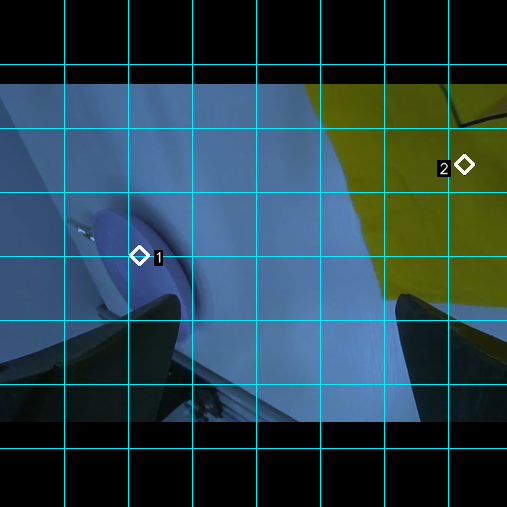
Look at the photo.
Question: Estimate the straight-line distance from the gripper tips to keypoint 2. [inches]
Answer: 4.3 in

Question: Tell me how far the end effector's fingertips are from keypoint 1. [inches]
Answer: 16.0 in

